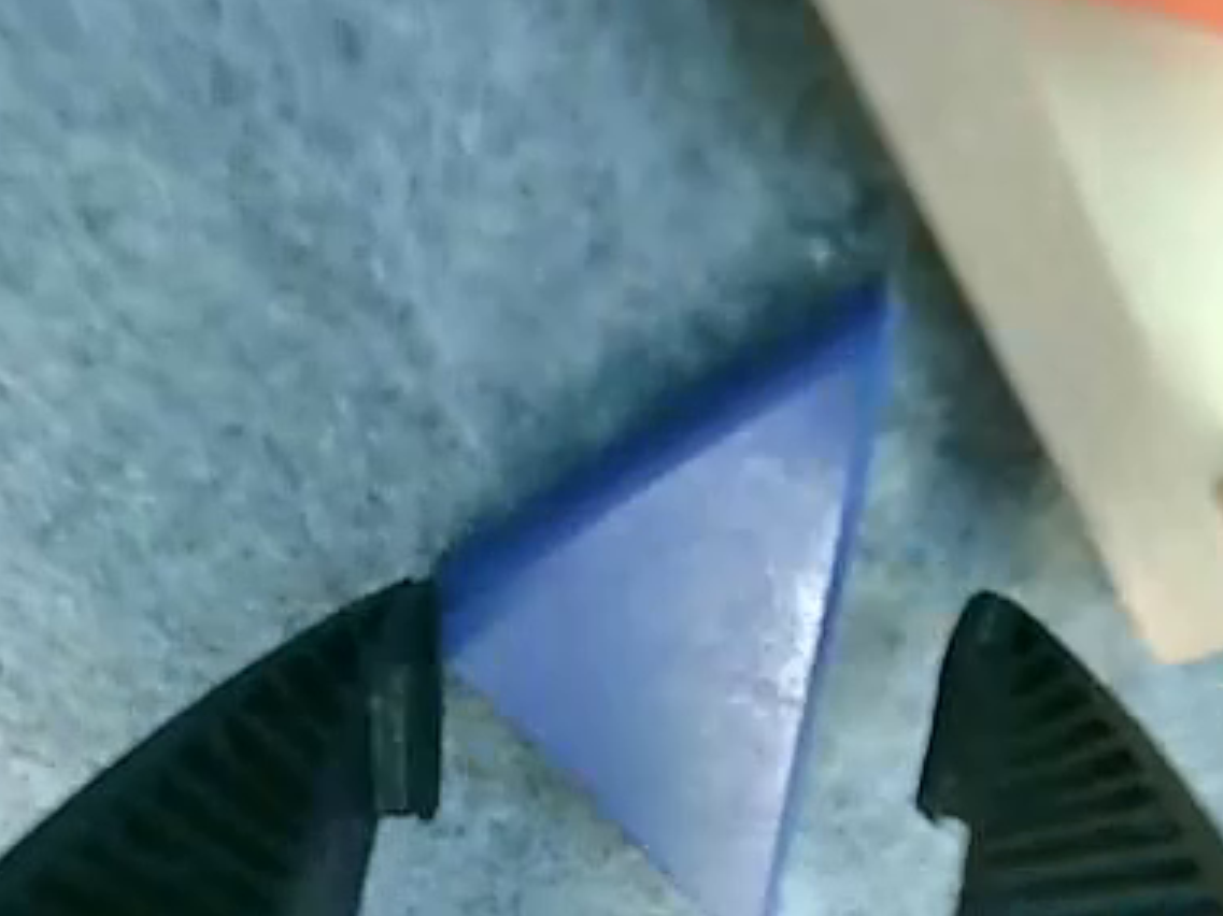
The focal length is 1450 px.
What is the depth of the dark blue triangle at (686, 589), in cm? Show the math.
Real size: about 3.1 cm
Opposite edges: (460, 542), (833, 621)
Size in pixels = sqrt((833 - 460)^2 + (621 - 542)^2) = 381 px
Distance = focal length * real size / size in pixels = 1450 * 3.1 / 381 = 11.8 cm
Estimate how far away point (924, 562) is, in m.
0.12
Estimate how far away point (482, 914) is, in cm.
14.5
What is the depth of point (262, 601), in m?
0.13
